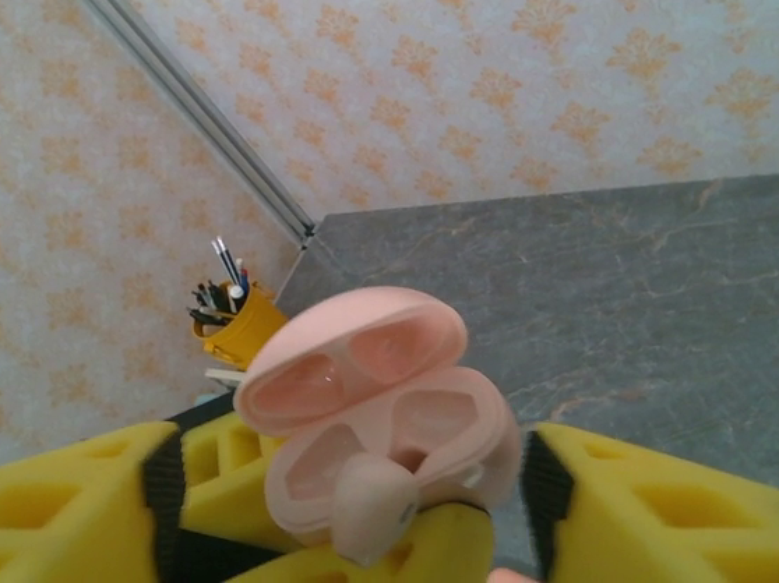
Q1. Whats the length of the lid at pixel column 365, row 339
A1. 45 mm

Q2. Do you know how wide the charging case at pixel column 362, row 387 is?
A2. 44 mm

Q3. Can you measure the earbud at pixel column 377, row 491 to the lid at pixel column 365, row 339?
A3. 27 mm

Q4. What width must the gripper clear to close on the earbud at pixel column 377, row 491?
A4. 14 mm

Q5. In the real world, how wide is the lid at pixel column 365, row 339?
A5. 21 mm

